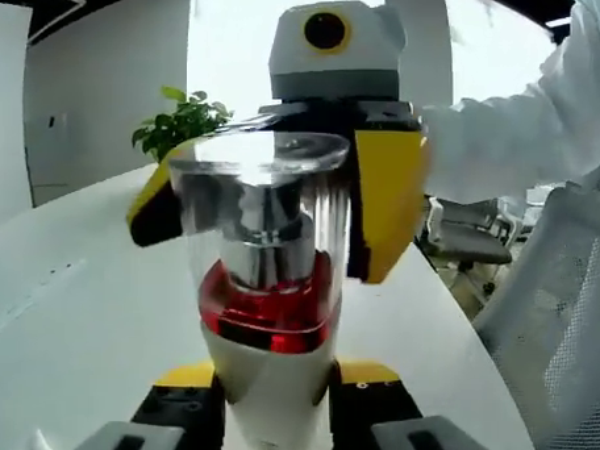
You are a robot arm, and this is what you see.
(1) Can you estimate how far point [269, 398] is from the potted plant near [183, 124]?
Solution: Straight line: 0.912 m.
(2) From the camera's point of view, which is nearer: the potted plant near [183, 124] or the pump bottle near [269, 298]?
Solution: The pump bottle is the nearer one.
(3) depth of the white table near [49, 311]
Solution: 0.234 m or so.
(4) In terms of distance from the camera, does point [490, 132] exceed point [66, 69]?
Solution: no
(5) What distance is point [69, 115] from the camera at?
Solution: Estimated at 2.059 m.
(6) Please report the distance between the lens and point [65, 101].
Solution: Maybe 2.002 m.
(7) Need to know the nearer one: point [354, 101] or point [269, 398].
Solution: Point [269, 398] is closer to the camera.
